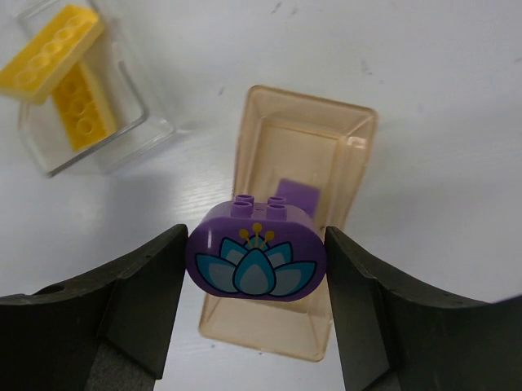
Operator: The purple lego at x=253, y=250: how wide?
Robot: about 0.060 m
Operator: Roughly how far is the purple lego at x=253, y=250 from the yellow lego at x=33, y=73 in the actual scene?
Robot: about 0.202 m
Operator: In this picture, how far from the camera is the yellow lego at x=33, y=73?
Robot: about 0.216 m
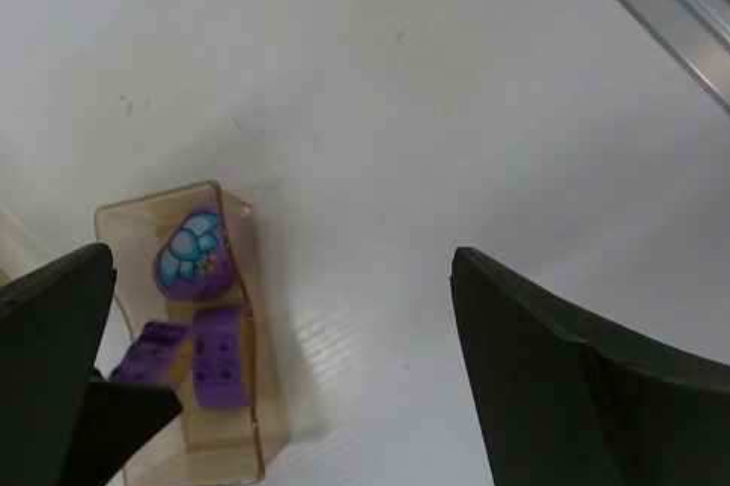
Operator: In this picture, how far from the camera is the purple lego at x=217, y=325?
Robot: about 0.357 m
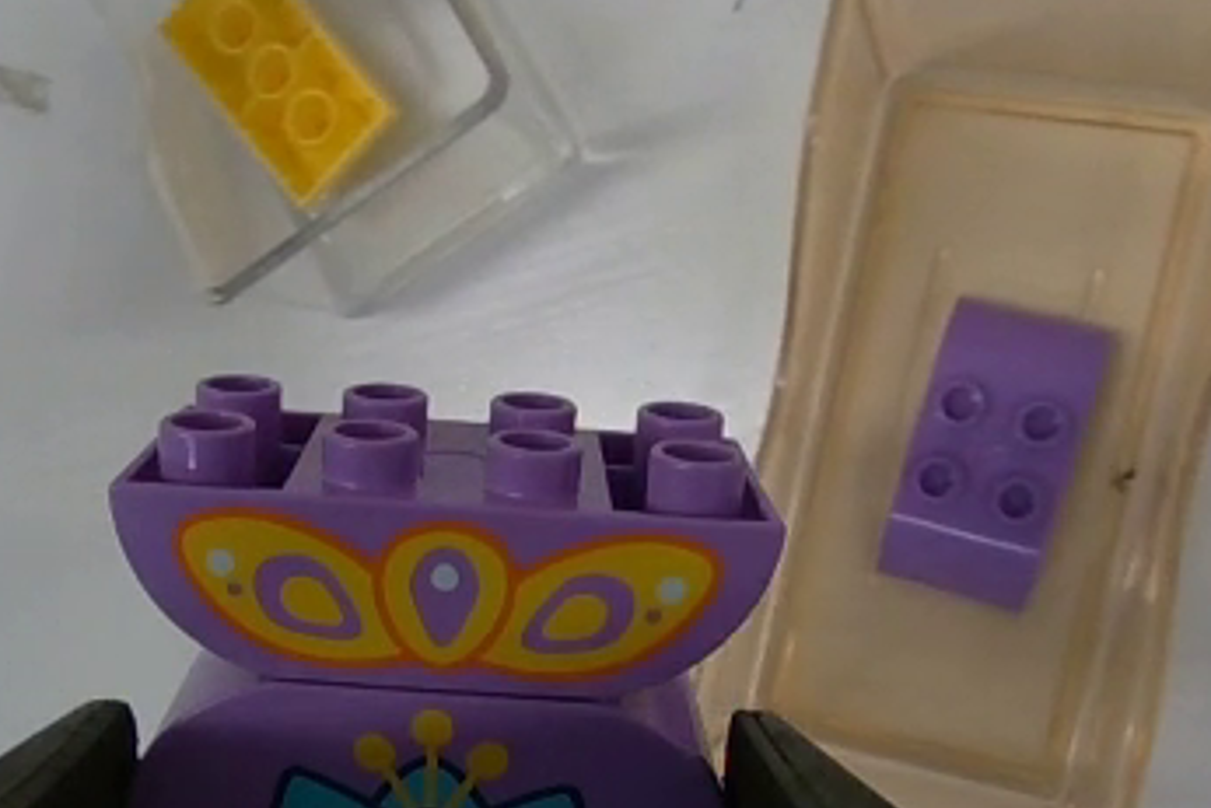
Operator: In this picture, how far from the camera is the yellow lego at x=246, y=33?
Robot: about 0.330 m
